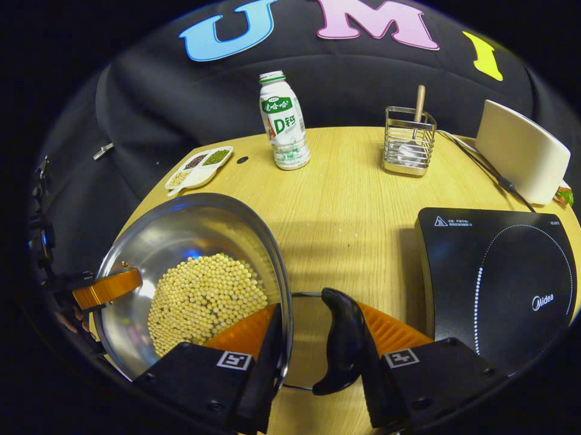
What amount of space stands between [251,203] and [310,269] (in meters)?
0.155

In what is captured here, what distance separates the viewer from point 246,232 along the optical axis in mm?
188

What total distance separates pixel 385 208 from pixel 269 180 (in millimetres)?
198

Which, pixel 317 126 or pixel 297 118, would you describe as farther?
pixel 317 126

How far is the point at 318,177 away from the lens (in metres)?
0.306

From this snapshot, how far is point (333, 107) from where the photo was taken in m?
0.499

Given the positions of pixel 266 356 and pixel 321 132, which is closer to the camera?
pixel 266 356

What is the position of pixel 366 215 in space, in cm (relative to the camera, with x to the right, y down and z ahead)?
(9.5, -0.2, 23.0)

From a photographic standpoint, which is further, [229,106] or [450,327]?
[229,106]

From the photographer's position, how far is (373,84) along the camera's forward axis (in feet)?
1.327

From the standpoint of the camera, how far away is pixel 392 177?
0.270 metres

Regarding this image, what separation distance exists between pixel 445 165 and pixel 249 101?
0.577 meters

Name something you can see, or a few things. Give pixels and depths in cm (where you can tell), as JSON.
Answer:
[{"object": "induction cooktop", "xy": [502, 284]}, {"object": "table", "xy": [338, 199], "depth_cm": 26.1}, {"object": "pot", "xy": [193, 266], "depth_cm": 22.4}]

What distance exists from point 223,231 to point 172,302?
13.1cm

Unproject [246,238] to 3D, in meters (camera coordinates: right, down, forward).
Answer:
(-0.045, 0.024, 0.193)

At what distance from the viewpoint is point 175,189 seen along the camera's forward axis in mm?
363

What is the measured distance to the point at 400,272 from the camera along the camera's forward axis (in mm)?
169

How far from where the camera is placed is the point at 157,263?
218 mm
